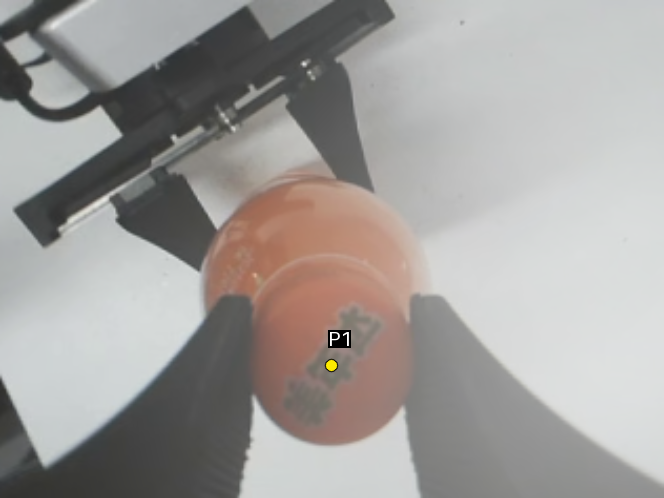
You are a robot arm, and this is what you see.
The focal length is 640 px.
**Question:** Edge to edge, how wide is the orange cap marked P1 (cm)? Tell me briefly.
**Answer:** 2.6 cm, roughly.

